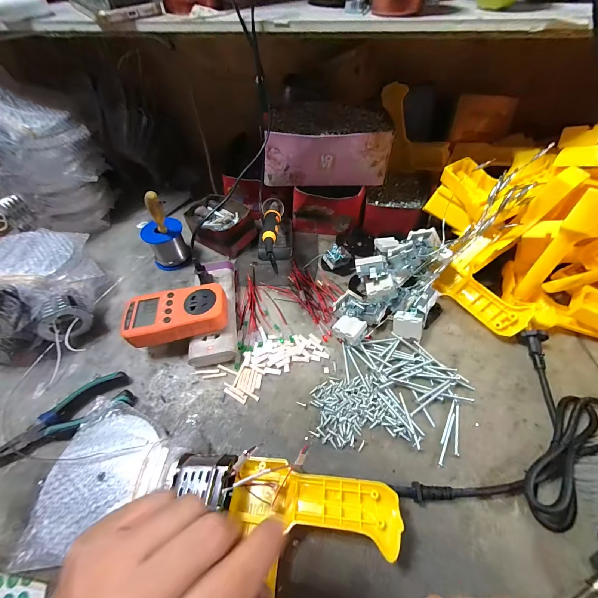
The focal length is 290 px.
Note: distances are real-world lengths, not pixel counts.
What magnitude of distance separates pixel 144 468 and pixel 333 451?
0.192m

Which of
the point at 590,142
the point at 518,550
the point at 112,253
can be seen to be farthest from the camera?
the point at 112,253

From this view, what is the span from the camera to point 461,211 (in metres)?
0.442

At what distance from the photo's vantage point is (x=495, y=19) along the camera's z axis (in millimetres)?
295

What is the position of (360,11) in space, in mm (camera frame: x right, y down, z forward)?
(70, -328, 324)

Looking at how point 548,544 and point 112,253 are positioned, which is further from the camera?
point 112,253

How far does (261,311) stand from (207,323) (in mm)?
97

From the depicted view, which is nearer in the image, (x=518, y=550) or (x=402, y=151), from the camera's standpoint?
(x=518, y=550)

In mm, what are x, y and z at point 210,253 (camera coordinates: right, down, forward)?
(-161, -82, 520)

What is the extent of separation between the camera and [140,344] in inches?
14.31

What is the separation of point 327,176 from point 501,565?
50.9cm

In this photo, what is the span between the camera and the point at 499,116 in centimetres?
52.4

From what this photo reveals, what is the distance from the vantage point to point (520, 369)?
365 mm

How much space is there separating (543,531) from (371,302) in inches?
10.73

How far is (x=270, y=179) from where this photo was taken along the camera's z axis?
0.482 metres

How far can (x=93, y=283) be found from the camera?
45.0cm

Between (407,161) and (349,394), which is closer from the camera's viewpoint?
(349,394)

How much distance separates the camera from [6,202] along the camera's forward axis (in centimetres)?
47.5

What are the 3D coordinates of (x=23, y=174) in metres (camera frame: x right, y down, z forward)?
(-0.443, -0.200, 0.458)

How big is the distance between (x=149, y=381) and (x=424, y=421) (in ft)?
1.117

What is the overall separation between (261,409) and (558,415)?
0.337 meters

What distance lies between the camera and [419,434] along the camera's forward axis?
0.317 meters

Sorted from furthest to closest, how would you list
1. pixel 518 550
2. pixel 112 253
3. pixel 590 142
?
1. pixel 112 253
2. pixel 590 142
3. pixel 518 550
